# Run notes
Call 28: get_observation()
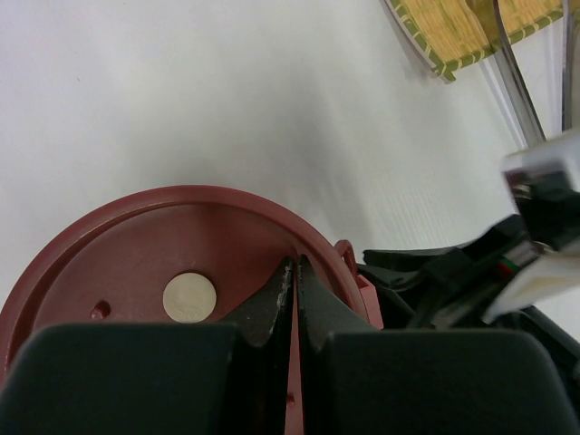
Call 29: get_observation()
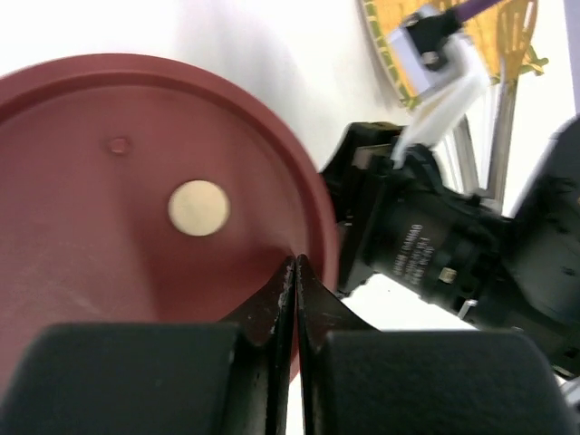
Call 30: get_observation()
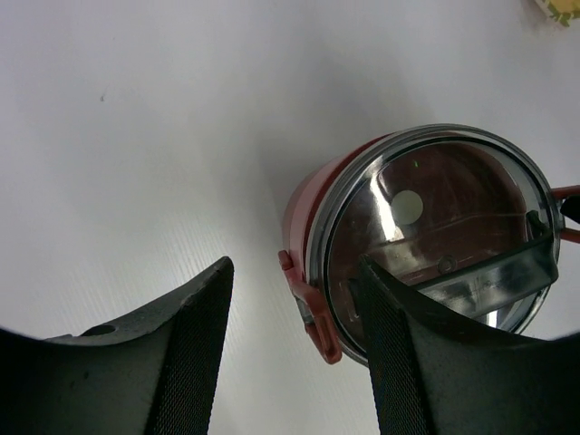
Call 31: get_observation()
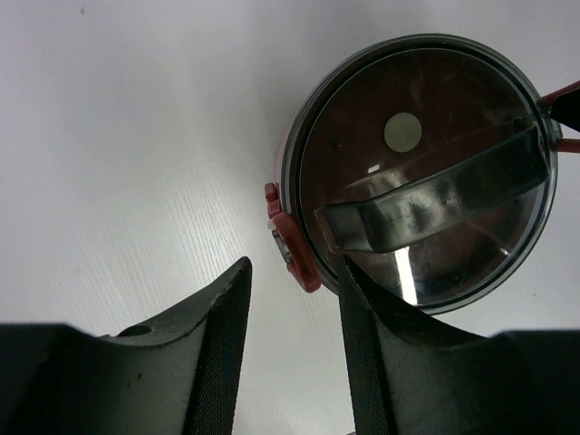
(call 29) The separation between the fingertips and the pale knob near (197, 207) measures 1.8 inches.
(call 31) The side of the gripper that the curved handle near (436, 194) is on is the right.
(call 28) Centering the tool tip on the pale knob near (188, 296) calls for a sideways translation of 1.6 inches left.
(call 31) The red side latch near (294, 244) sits 0.7 inches from the gripper's fingertips.
